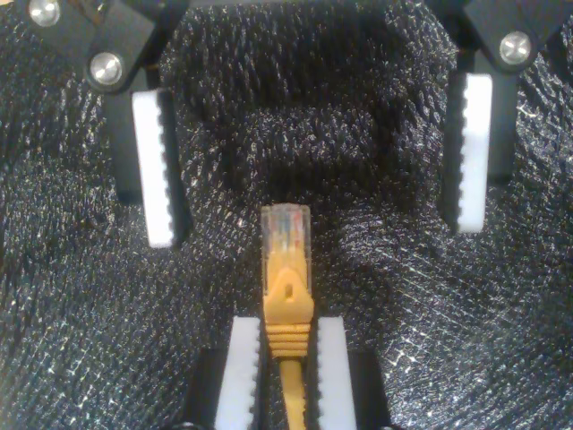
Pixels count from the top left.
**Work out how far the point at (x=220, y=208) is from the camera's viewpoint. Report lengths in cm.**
That's 40 cm.

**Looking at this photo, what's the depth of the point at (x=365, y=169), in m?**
It's 0.39 m away.

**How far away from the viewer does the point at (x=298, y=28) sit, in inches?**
It's about 16 in away.

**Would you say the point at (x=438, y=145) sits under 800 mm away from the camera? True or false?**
True.

